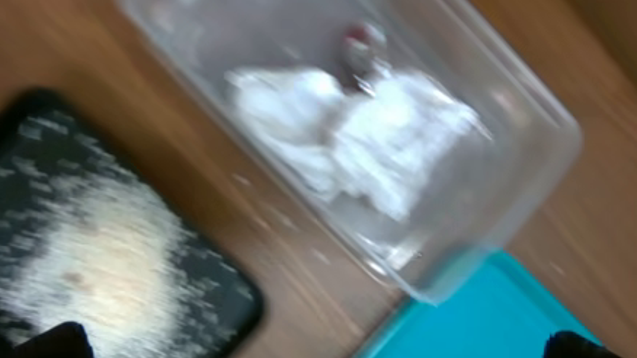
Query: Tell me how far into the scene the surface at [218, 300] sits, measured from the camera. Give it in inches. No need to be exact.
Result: about 16 inches
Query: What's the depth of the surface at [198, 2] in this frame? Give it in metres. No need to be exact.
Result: about 0.42 metres
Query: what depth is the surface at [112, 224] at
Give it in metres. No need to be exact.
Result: about 0.41 metres
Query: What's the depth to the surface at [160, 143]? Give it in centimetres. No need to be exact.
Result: about 42 centimetres
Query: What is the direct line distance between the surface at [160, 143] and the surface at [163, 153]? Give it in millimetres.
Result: about 9 millimetres
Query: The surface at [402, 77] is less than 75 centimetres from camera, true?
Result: yep
